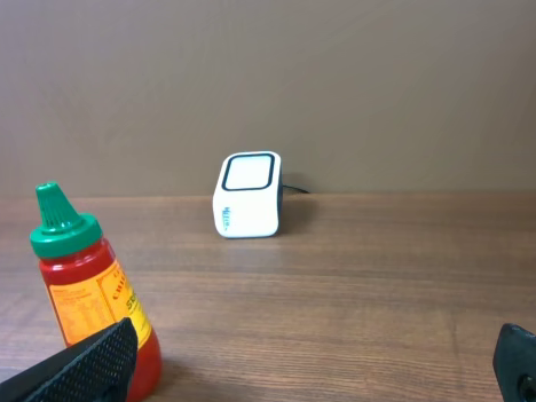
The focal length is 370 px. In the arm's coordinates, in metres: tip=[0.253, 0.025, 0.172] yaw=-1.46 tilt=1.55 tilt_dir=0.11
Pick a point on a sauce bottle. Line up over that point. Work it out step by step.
Sauce bottle: at (94, 299)
Where the gripper would land: below the picture
Gap right in the picture ≈ -0.165 m
Gap up in the picture ≈ 0.136 m
Picture right, in the arm's axes = (cos(yaw), sin(yaw)) = (cos(-1.46), sin(-1.46)) = (0.111, -0.994)
Picture up, in the arm's axes = (-sin(yaw), cos(yaw)) = (0.994, 0.111)
Move = gap right × picture right + gap up × picture up = -0.165 × (0.111, -0.994) + 0.136 × (0.994, 0.111) = (0.117, 0.179) m
Target = tip + move = (0.253, 0.025) + (0.117, 0.179) = (0.370, 0.204) m
Distance to move = √(0.117² + 0.179²) = 0.214 m
Lined up to begin with (within 0.02 m)? 0.214 ≥ 0.02, so no
